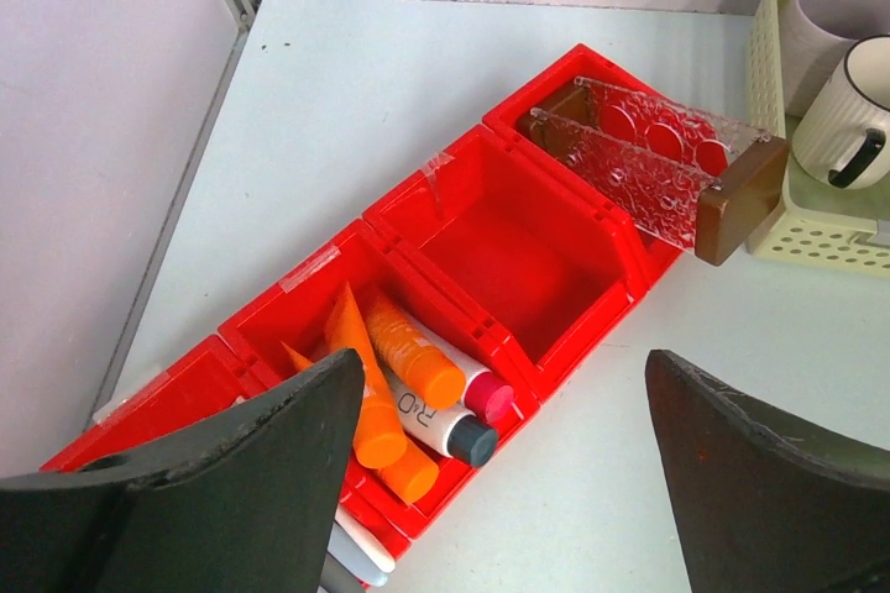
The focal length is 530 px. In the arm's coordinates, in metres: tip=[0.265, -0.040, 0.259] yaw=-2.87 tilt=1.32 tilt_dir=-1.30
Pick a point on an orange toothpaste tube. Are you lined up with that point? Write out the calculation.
Orange toothpaste tube: pixel (411, 355)
Going straight down, the gripper lands at: (508, 480)
Error right in the image: about -0.059 m
Error up in the image: about 0.063 m
Image right, in the arm's axes = (cos(yaw), sin(yaw)) = (cos(-2.87), sin(-2.87)) = (-0.963, -0.268)
Image up, in the arm's axes = (-sin(yaw), cos(yaw)) = (0.268, -0.963)
Move = error right * image right + error up * image up = -0.059 * (-0.963, -0.268) + 0.063 * (0.268, -0.963) = (0.074, -0.045) m
New position = tip + move = (0.265, -0.040) + (0.074, -0.045) = (0.339, -0.085) m
Distance to move = sqrt(0.074^2 + (-0.045)^2) = 0.087 m
Lined up (within 0.02 m)? 0.087 >= 0.02, so no
